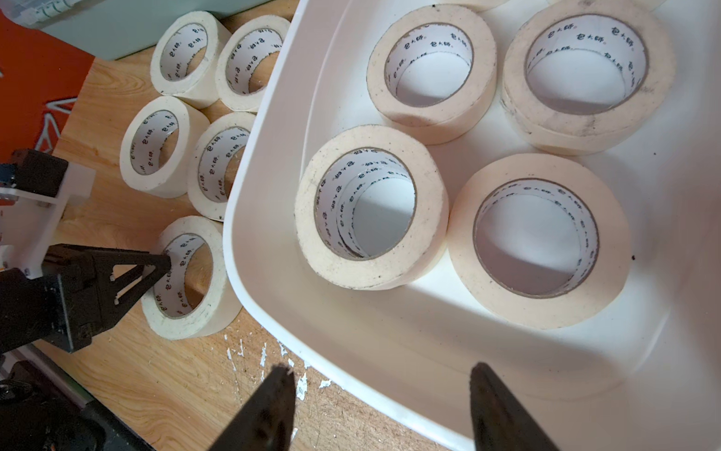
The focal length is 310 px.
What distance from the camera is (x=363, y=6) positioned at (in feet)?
0.853

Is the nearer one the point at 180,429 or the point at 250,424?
the point at 250,424

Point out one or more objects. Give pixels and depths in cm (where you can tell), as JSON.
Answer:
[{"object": "art tape", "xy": [540, 311], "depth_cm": 16.4}, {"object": "storage box", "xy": [594, 390]}]

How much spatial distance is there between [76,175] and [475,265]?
1.041 ft

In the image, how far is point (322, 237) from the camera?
0.666 ft

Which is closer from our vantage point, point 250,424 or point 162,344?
point 250,424

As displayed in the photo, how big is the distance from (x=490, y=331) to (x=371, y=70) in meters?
0.194

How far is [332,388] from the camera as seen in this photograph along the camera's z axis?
10.08 inches

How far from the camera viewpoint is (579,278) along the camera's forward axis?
16.6 centimetres

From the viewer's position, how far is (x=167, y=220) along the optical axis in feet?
1.298

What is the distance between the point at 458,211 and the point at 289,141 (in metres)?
0.141

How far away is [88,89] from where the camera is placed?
0.469 meters

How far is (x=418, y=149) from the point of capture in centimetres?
18.5

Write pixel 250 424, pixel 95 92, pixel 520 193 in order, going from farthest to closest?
pixel 95 92 → pixel 520 193 → pixel 250 424

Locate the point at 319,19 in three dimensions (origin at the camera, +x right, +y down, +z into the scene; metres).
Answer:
(-0.032, -0.152, 0.240)

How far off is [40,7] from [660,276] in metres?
0.612

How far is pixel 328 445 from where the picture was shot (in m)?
0.257

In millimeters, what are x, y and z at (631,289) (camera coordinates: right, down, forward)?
(163, 36, 178)
